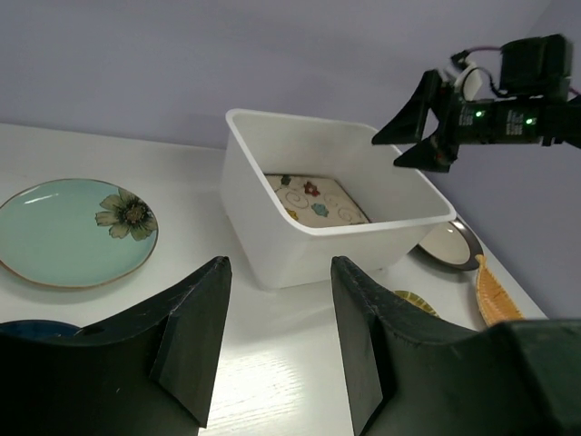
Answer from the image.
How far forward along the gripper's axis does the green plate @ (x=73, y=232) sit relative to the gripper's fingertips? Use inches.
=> 8.4 in.
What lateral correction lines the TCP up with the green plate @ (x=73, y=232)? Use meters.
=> Left 0.293 m.
